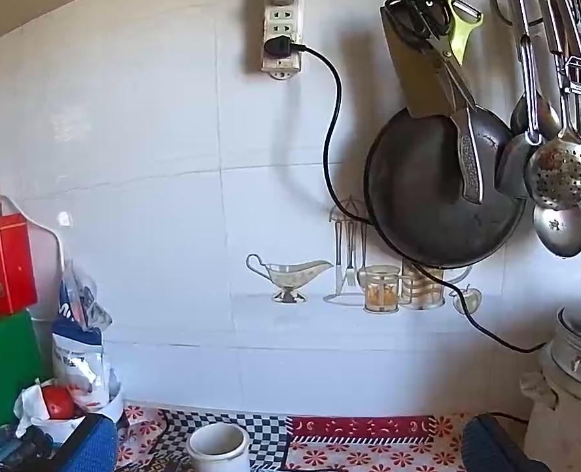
### How far does the camera sit from the spot at pixel (324, 336) (inches)? Digits only.
24.9

### Let me check the distance from the spot at pixel (331, 461) to the spot at pixel (566, 321). Give it in inches. Digits only.
16.8

### I'd like the distance from the camera to the spot at pixel (465, 5). Give it in inches. Digits only.
18.1

### Where along the depth axis is the spot at pixel (566, 321), counting from the camera (inches)? Digits only.
17.8

### Given 16 inches, is the spot at pixel (180, 366) nearer the camera than that?
No

### Camera-to-spot at pixel (161, 452) range (inches)? Digits only.
23.9

